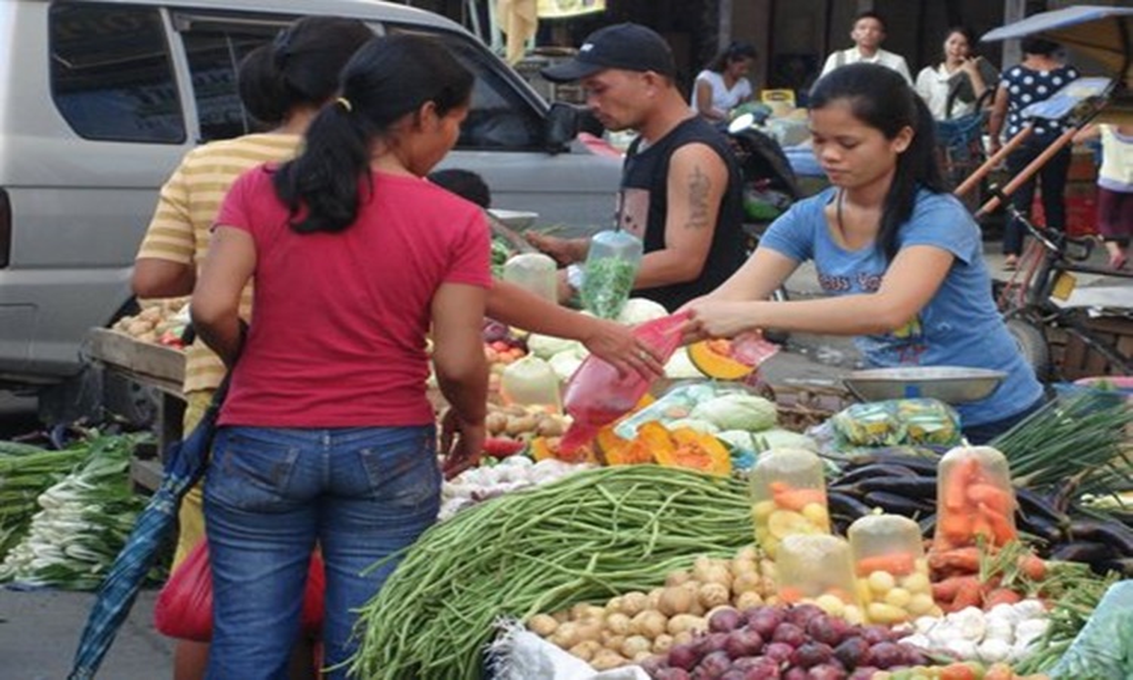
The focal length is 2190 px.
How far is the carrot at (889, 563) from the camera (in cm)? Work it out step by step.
Endpoints: (856, 564), (915, 564)
Real size ≈ 11.5 cm
Size in the image = 915 - 856 = 59 px
Depth = focal length × real size / size in the image = 2190 × 11.5 / 59 = 426.9 cm
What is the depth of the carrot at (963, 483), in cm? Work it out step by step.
Endpoints: (967, 458), (957, 510)
Real size ≈ 10.7 cm
Size in the image = √((967 - 957)² + (510 - 458)²) = 53 px
Depth = focal length × real size / size in the image = 2190 × 10.7 / 53 = 442.1 cm
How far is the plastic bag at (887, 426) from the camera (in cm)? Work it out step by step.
Endpoints: (831, 422), (958, 421)
Real size ≈ 30.4 cm
Size in the image = √((958 - 831)² + (422 - 421)²) = 127 px
Depth = focal length × real size / size in the image = 2190 × 30.4 / 127 = 524.2 cm
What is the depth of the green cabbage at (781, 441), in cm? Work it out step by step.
Endpoints: (753, 440), (813, 440)
Real size ≈ 15.4 cm
Size in the image = 813 - 753 = 60 px
Depth = focal length × real size / size in the image = 2190 × 15.4 / 60 = 562.1 cm
